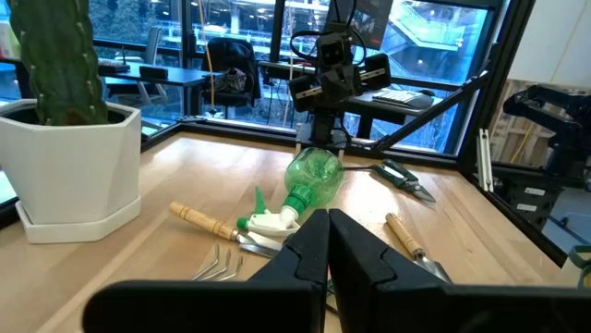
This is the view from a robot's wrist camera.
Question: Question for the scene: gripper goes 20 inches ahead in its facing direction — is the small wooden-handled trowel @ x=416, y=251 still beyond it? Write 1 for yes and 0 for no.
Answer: 0

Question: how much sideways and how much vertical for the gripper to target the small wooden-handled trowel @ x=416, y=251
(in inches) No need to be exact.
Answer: Right 6 inches, then down 7 inches

